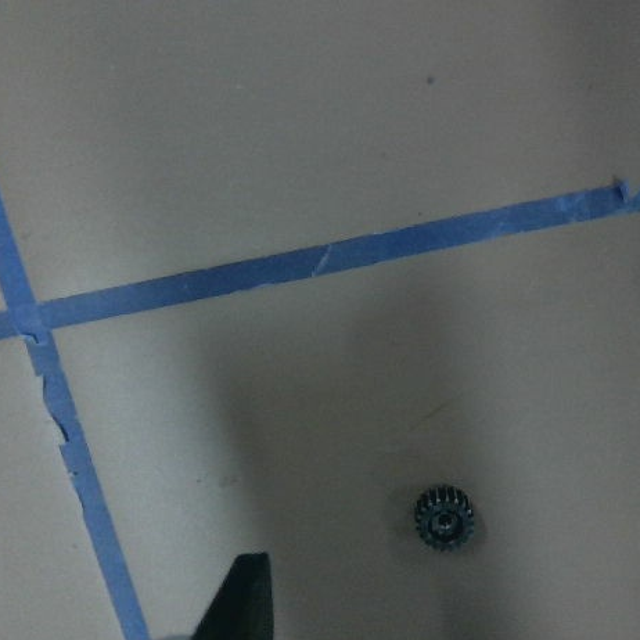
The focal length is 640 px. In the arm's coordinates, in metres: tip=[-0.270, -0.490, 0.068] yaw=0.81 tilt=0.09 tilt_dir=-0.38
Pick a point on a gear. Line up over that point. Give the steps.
Gear: pixel (445, 517)
Going straight down, the gripper lands at: (438, 448)
Gap right in the image: about 0.001 m
Gap up in the image: about -0.026 m
Image right, in the arm's axes = (cos(yaw), sin(yaw)) = (cos(0.81), sin(0.81)) = (0.689, 0.724)
Image up, in the arm's axes = (-sin(yaw), cos(yaw)) = (-0.724, 0.689)
Move = gap right * image right + gap up * image up = 0.001 * (0.689, 0.724) + (-0.026) * (-0.724, 0.689) = (0.020, -0.017) m
New position = tip + move = (-0.270, -0.490) + (0.020, -0.017) = (-0.250, -0.507) m
Distance to move = sqrt(0.020^2 + (-0.017)^2) = 0.026 m
Lined up before moving (within 0.02 m)? 0.026 >= 0.02, so no
